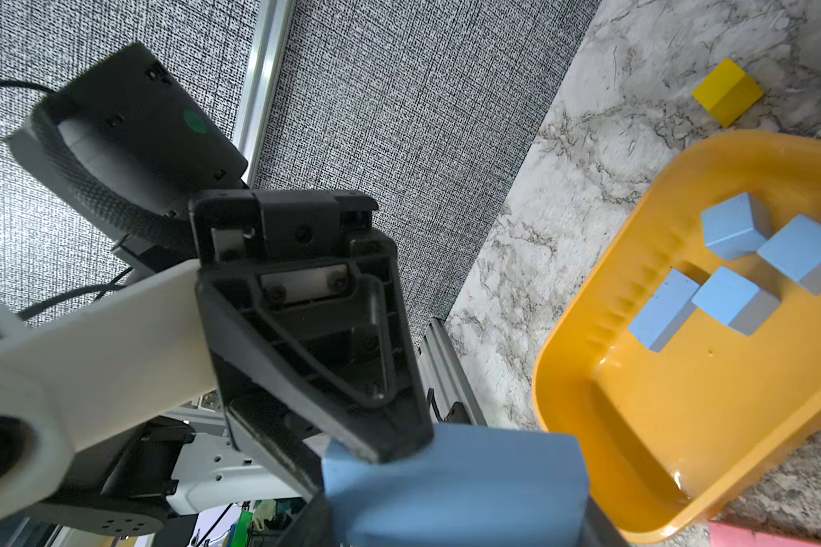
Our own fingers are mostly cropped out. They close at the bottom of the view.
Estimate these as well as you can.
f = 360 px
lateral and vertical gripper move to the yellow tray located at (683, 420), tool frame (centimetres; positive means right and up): 17.4, -10.4
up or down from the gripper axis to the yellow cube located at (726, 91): up
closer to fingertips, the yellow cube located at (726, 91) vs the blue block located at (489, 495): blue block
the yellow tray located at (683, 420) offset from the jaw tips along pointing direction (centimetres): 14.6
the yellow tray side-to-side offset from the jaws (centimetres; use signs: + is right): 17.4
